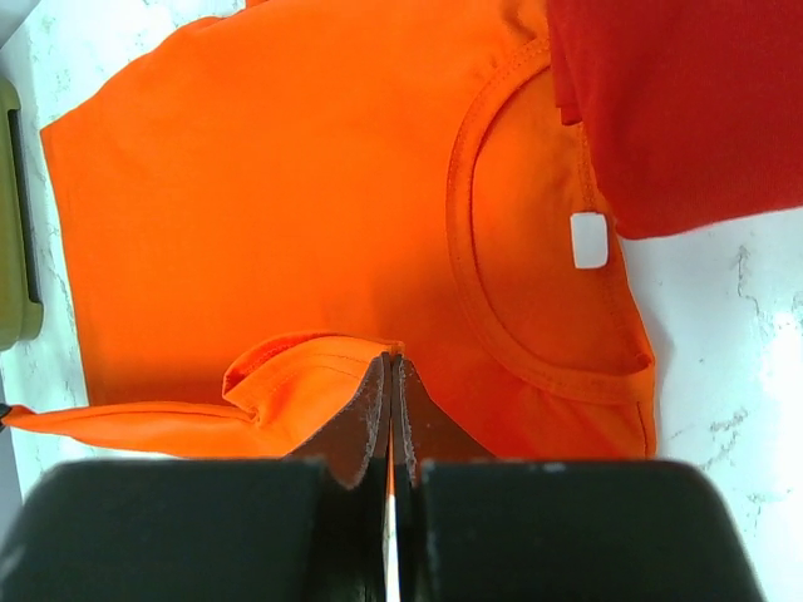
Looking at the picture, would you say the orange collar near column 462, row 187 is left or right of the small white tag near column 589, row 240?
Left

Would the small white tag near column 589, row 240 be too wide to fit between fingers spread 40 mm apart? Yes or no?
No

